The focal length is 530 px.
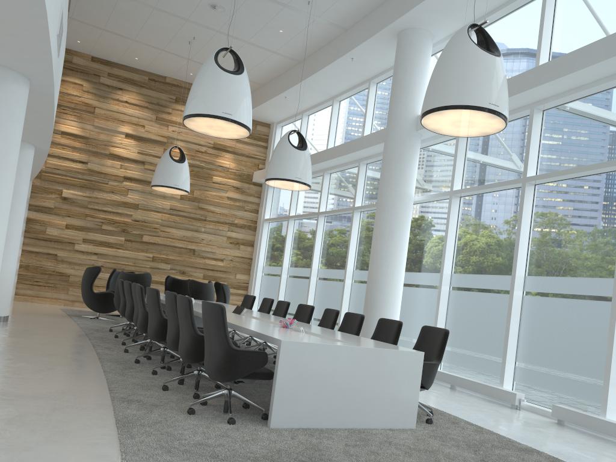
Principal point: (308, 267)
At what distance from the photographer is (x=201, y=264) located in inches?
610

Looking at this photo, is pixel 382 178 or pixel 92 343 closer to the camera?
pixel 92 343

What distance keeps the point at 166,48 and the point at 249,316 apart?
8.73 m

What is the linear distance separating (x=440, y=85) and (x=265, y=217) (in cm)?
1104

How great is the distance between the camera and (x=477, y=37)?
563 cm

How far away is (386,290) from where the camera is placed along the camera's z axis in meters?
9.39

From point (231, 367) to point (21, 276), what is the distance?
37.4 ft

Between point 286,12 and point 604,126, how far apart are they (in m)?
6.70

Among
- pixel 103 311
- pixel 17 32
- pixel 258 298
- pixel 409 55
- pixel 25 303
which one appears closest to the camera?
pixel 17 32

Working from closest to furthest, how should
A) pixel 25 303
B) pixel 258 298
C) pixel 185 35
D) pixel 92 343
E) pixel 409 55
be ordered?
pixel 92 343
pixel 409 55
pixel 185 35
pixel 25 303
pixel 258 298

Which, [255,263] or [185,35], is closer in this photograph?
[185,35]

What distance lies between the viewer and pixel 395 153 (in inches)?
376

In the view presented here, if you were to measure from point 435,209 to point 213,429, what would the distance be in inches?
264

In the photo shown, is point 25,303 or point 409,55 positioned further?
point 25,303

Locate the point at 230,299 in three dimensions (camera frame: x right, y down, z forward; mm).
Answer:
(-2304, 951, 15900)

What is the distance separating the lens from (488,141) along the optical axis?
866 cm

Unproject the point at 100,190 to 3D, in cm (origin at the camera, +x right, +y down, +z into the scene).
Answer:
(-559, -209, 1435)

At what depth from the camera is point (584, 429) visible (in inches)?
244

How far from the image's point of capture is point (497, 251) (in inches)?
320

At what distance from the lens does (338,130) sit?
13.3m

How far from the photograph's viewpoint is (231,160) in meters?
15.9

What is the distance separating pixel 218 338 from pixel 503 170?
5.77 m

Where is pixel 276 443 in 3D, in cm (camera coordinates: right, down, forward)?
(-24, 131, 397)
